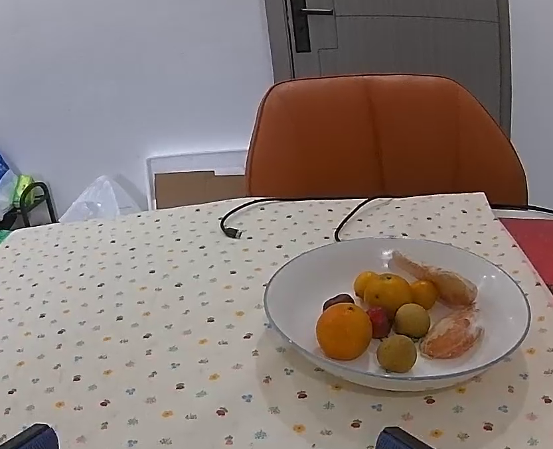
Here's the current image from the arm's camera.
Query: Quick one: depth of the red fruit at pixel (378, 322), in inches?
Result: about 14.0 in
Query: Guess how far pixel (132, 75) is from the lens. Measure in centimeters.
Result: about 176.2 cm
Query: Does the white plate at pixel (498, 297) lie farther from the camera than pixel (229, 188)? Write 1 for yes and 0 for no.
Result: 0
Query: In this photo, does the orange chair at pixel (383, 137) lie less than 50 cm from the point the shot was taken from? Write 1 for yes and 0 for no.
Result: 0
